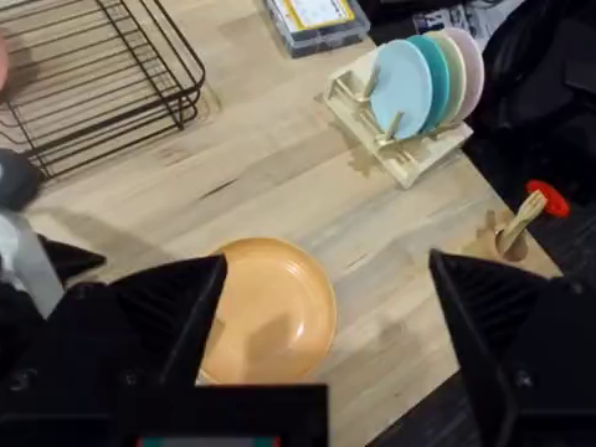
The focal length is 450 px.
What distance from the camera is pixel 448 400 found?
134.2cm

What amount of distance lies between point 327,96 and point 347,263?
24.8 centimetres

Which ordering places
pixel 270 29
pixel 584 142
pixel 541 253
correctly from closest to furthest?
pixel 541 253, pixel 270 29, pixel 584 142

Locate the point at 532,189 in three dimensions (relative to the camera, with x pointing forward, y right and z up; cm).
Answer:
(53.6, 28.4, 4.1)

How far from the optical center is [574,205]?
1.675 metres

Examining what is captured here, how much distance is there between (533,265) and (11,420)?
24.10 inches

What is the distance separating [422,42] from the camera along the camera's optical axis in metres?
0.511

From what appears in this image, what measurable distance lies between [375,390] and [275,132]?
35.9 cm

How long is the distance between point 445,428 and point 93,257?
119.5 centimetres

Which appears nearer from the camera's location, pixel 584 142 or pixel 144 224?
pixel 144 224

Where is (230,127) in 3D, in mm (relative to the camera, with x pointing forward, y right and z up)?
(626, -92, 132)

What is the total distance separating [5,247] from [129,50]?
1.464 ft

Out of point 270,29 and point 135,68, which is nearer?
point 135,68

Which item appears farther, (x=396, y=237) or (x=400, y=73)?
(x=396, y=237)

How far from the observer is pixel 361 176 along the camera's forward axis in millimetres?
622

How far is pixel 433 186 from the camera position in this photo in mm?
631

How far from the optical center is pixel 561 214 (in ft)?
1.638

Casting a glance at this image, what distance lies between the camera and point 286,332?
52.9cm

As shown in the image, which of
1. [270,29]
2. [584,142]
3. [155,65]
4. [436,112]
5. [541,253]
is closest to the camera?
[436,112]

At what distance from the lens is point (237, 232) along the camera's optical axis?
0.569m

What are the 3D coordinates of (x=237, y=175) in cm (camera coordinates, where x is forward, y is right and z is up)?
(59.9, -7.8, 6.3)

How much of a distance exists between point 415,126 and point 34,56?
1.687 ft

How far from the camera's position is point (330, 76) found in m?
0.618
